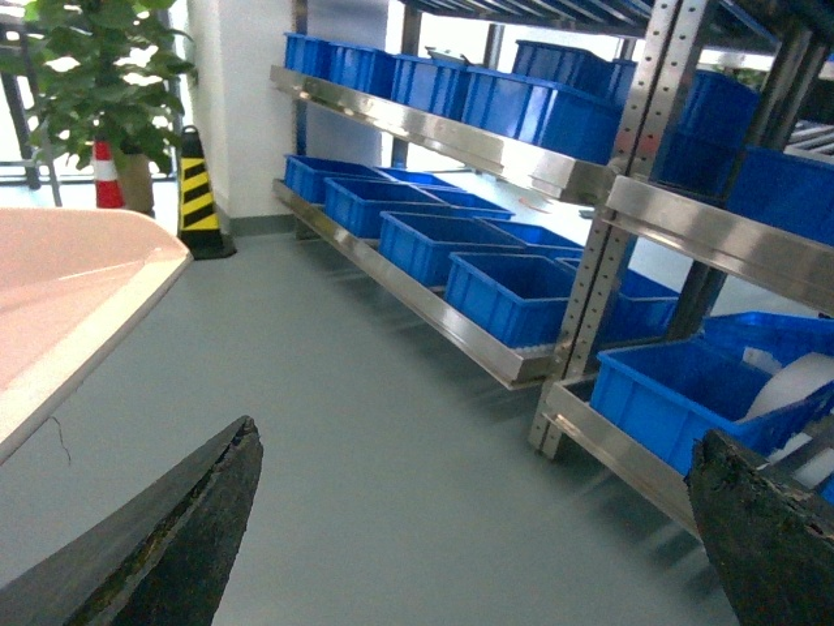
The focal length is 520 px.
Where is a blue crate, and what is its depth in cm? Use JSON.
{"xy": [667, 391], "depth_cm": 116.8}
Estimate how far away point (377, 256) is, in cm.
207.7
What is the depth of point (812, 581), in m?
0.070
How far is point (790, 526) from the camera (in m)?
0.073
